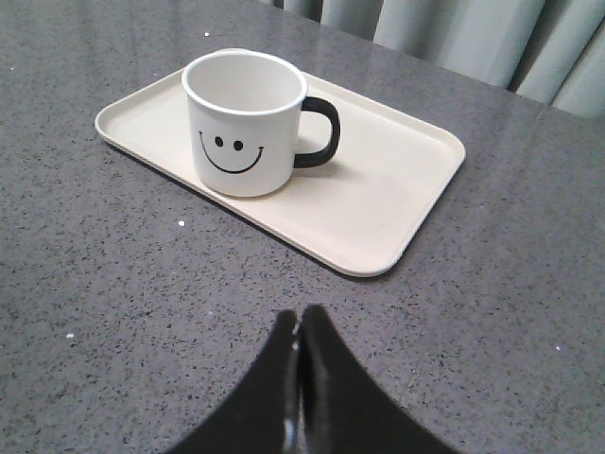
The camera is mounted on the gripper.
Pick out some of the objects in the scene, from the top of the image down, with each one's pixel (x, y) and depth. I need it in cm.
1. white smiley mug: [245, 107]; 41.3 cm
2. beige rectangular tray: [356, 213]; 39.0 cm

